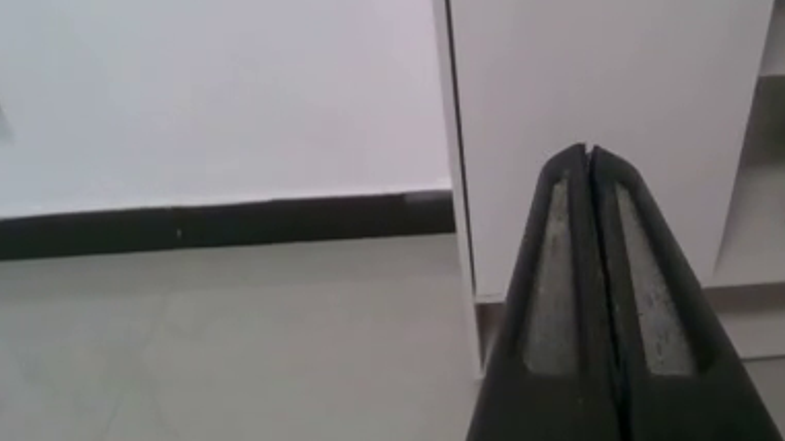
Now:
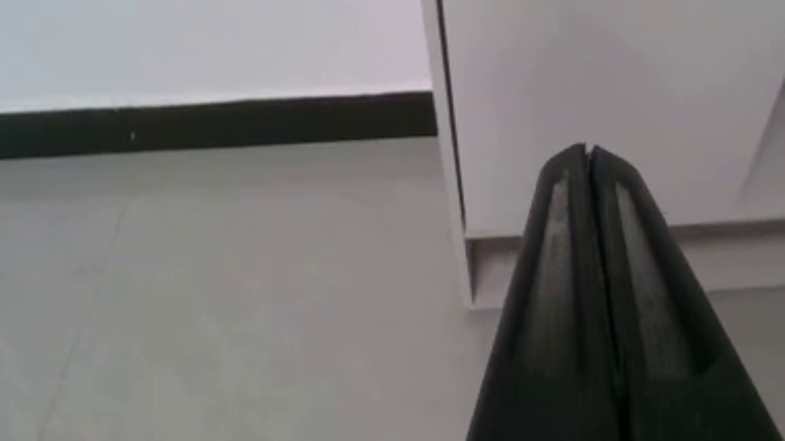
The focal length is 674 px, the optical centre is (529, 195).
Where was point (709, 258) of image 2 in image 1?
hidden
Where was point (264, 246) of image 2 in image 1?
[293, 327]
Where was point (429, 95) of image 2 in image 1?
[443, 192]
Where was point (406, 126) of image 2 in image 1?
[427, 224]
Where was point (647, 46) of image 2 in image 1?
[624, 122]
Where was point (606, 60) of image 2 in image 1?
[591, 135]
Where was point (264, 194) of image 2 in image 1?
[294, 282]
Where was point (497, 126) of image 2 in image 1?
[503, 194]
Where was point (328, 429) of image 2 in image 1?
out of view
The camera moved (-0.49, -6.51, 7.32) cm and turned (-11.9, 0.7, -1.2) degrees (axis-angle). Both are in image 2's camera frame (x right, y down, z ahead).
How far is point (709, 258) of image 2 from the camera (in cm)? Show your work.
Match in image 1: hidden, so can't triangulate
Estimated depth: about 65.1 cm
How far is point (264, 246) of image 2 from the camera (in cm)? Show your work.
Match in image 1: (293, 327)
Lens distortion: small
With the camera's turn undone = (293, 327) rotated by (11.9, -0.7, 1.2) degrees = (287, 181)
Shift in y = 181 - 246 = -65 px
Pixels from centre = 181 - 195 = -14 px
Depth = (focal length * move down - pixels from centre * move ahead) / shift = (674 * (-6.51) - (-14) * 7.32) / (-65) = (-4387.74 - (-102.48)) / (-65) = -4285.26 / (-65) = 65.9 cm
